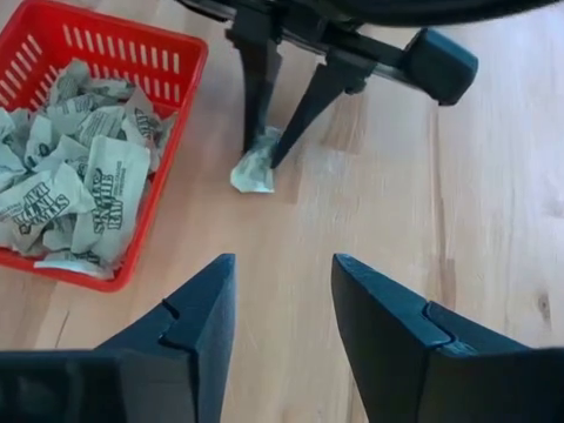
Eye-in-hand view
[request] Camera-to-point at x=417, y=303 range?
[reply] 7.8 centimetres
[request] Looking at this photo, is the point at x=440, y=85 farther from the camera than the point at x=404, y=230? Return a boolean.
[reply] false
[request] The point at x=481, y=27 — depth?
[reply] 34.9 centimetres
